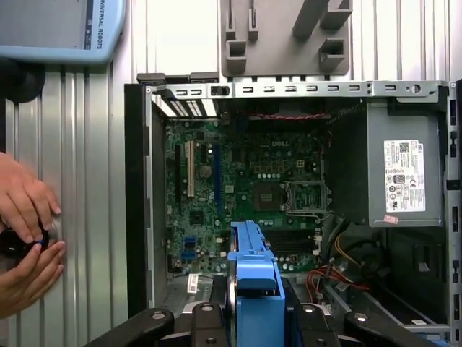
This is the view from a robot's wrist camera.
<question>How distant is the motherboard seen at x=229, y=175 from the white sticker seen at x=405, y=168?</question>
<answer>about 9 in</answer>
